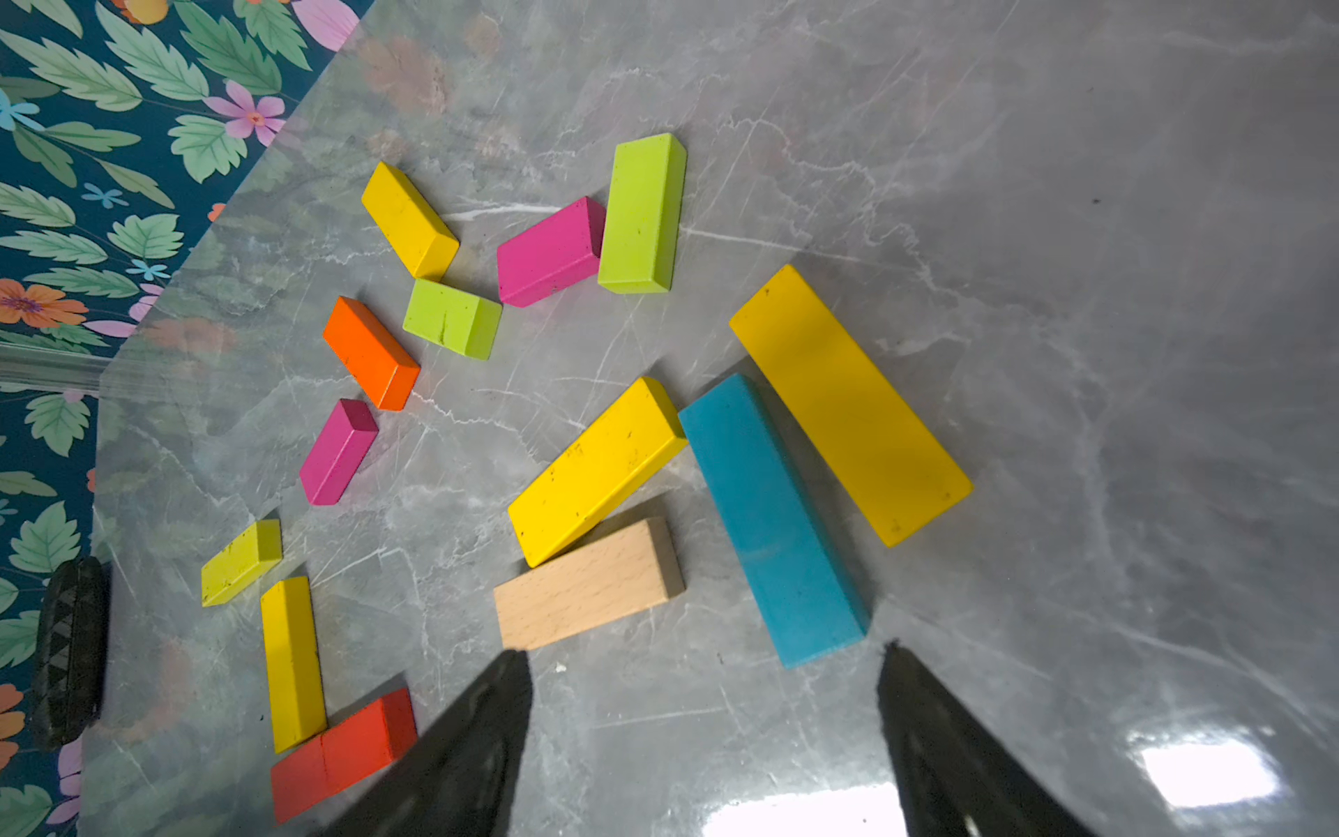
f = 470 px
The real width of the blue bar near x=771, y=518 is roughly 3 cm.
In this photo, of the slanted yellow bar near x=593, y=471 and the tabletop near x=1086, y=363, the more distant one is the slanted yellow bar.
